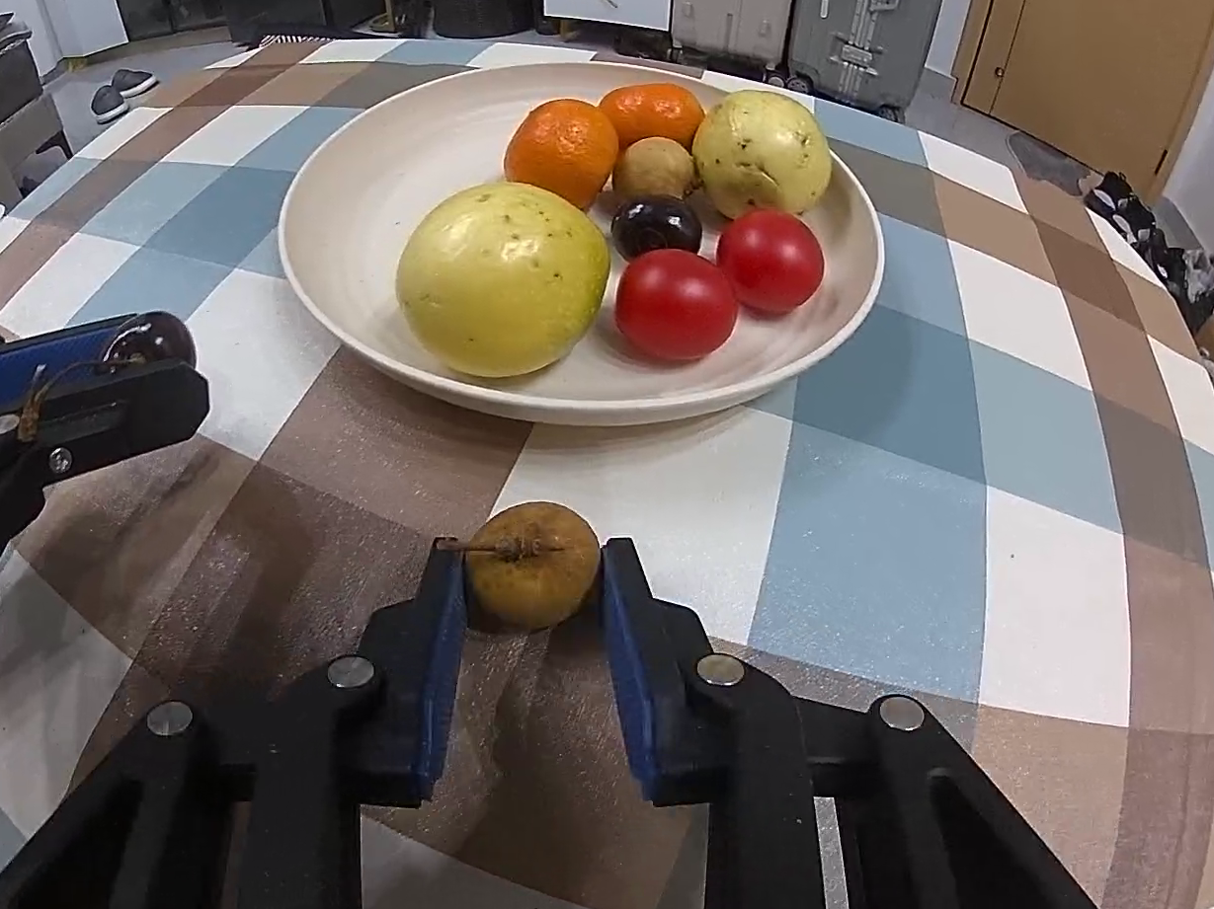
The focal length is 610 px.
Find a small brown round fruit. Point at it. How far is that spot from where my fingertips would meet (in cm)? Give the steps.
Where the fingertips would meet: pixel (535, 578), depth ≈ 12.9 cm
Small brown round fruit: pixel (532, 587), depth ≈ 11.9 cm
Ahead = object depth − fingertip depth = 11.9 − 12.9 = -1.0 cm
Right of the fingertips ≈ -0.1 cm
Down from the fingertips ≈ -0.1 cm
Distance = √(ahead² + right² + down²) = √((-1.0)² + (-0.1)² + (-0.1)²) = 1.0 cm
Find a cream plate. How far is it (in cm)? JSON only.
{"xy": [355, 192], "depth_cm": 22.9}
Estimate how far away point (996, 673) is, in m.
0.119
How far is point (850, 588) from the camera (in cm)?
14.0
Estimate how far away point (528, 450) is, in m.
0.169
